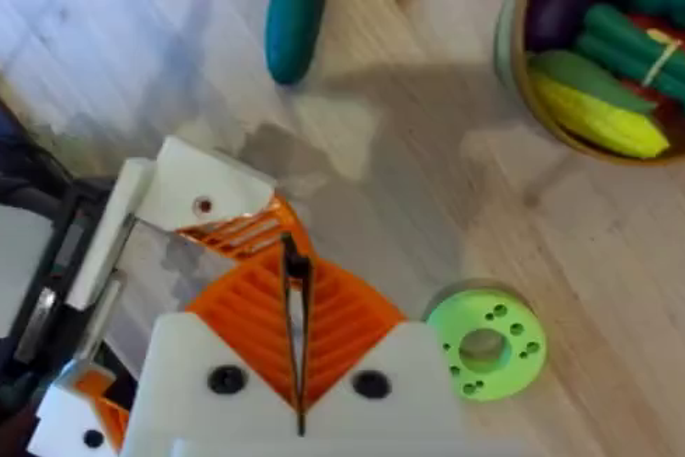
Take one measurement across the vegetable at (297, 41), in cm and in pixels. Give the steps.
True size: about 3.6 cm
Edge pixels: (263, 39), (316, 43)
Size in pixels = sqrt((316 - 263)^2 + (43 - 39)^2) = 53 px
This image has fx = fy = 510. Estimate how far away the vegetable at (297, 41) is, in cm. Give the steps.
Depth = focal length * true size / size in pixels = 510 * 3.6 / 53 = 34.6 cm
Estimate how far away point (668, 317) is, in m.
0.38
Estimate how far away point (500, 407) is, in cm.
42.0
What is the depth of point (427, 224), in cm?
38.6
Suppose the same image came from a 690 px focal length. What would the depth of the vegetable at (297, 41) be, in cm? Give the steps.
Depth = focal length * true size / size in pixels = 690 * 3.6 / 53 = 46.9 cm
